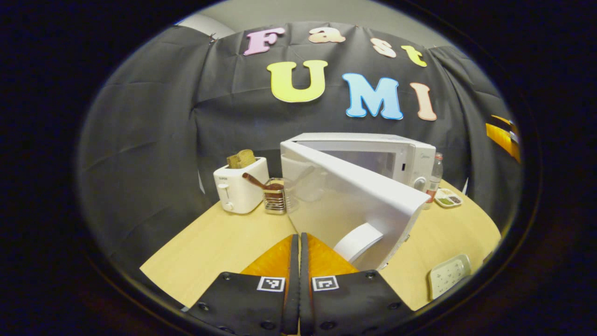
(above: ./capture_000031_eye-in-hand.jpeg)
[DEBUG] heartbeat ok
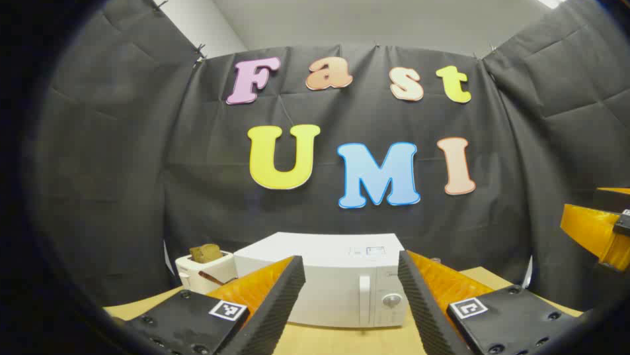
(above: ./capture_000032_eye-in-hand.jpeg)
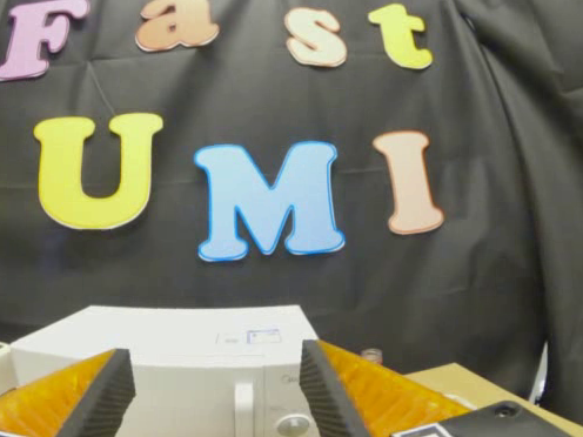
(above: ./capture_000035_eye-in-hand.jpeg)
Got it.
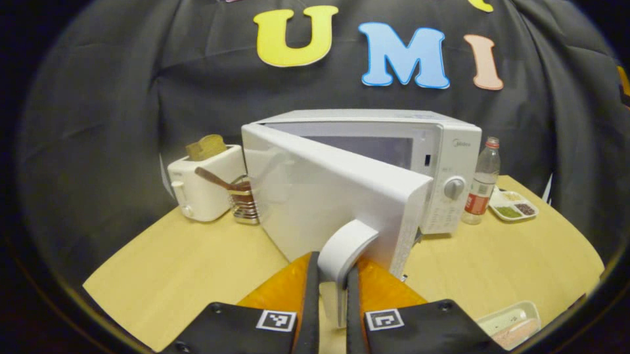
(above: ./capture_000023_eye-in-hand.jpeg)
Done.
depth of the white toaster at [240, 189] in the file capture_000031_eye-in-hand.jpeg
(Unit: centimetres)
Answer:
47.0
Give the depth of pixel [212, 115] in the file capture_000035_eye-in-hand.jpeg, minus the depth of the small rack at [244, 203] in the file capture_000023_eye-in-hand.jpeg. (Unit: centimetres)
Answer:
47.0
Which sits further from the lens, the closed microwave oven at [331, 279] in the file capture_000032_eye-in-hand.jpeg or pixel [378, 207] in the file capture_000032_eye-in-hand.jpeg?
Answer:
pixel [378, 207] in the file capture_000032_eye-in-hand.jpeg
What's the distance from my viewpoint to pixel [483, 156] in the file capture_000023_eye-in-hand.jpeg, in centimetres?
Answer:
36.2
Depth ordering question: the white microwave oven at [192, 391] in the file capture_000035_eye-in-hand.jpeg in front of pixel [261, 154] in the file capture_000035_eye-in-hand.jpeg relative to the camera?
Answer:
yes
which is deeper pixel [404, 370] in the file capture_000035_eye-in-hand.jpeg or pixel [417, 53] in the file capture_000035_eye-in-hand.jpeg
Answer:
pixel [417, 53] in the file capture_000035_eye-in-hand.jpeg
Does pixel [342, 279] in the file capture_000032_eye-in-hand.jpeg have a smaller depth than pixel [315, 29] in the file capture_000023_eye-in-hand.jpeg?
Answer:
yes
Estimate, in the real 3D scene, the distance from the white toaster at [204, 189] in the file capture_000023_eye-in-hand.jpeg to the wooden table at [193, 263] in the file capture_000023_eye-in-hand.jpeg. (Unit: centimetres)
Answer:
22.0
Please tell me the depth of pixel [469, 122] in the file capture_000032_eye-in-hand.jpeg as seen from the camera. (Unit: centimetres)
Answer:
90.0
